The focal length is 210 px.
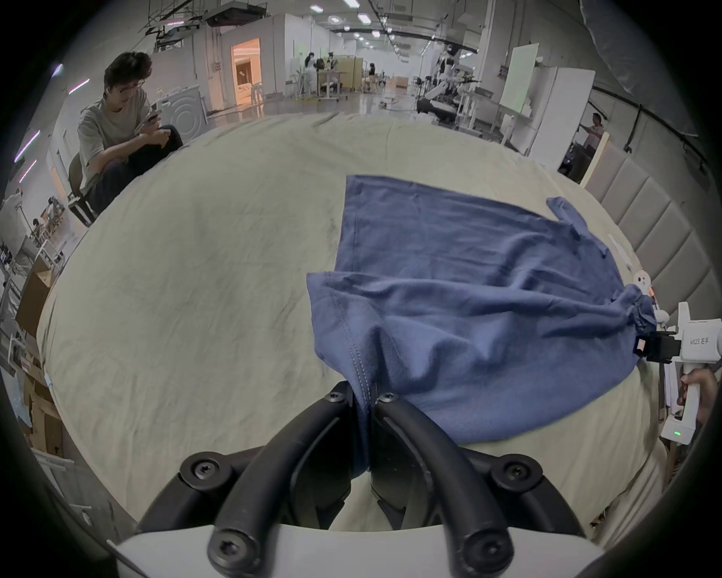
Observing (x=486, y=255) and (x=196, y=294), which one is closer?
(x=196, y=294)

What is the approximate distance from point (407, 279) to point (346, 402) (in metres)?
0.12

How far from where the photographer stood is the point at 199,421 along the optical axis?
115mm

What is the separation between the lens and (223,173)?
331 millimetres

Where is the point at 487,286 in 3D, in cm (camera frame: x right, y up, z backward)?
(12.3, 0.3, -18.6)

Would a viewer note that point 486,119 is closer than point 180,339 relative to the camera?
No

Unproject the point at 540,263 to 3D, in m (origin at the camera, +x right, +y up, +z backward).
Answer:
(0.250, 0.036, -0.230)

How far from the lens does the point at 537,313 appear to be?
0.17 m

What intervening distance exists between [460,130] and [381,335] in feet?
13.21

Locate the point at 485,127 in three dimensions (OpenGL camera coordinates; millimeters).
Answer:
(2676, 3514, -3215)

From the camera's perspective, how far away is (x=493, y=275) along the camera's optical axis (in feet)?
0.69

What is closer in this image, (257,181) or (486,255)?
(486,255)

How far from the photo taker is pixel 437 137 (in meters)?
0.54

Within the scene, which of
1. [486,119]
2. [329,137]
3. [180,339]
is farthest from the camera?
[486,119]

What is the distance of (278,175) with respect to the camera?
0.32 metres

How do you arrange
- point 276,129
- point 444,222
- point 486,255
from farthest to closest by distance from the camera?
point 276,129
point 444,222
point 486,255

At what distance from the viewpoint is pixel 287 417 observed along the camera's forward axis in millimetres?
129

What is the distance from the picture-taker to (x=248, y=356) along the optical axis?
0.15 m

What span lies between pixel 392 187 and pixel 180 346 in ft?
1.09

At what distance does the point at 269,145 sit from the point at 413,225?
0.43 meters

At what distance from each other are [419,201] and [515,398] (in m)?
0.27

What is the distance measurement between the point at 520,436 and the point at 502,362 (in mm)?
70

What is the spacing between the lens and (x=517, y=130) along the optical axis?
235.8 centimetres
